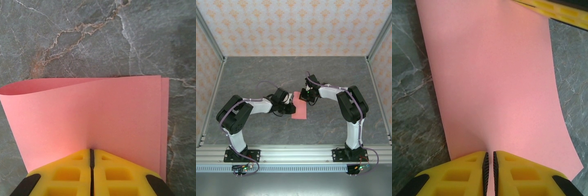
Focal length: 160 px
Which of the surface at <15, 158> or the sheet at <96, 110> is the shorter distance from the camera?
Answer: The sheet at <96, 110>
what depth is the surface at <177, 158> at
A rough figure will do. Spell it out.
Answer: Seven centimetres
Calculate the distance from the sheet at <96, 110> to the surface at <163, 62>. A rough figure will do. Spell it out.
Answer: Four centimetres
Give me the range from the camera to the surface at <29, 26>. A rough figure will do. Spell it out.
Answer: Nine centimetres
i need the depth for the surface at <114, 122>
A rough figure will do. Spell it out.
Answer: Eight centimetres
Kindly provide the distance between the surface at <177, 158> and the surface at <114, 122>. A rough figure will do. Spell it out.
Answer: Three centimetres
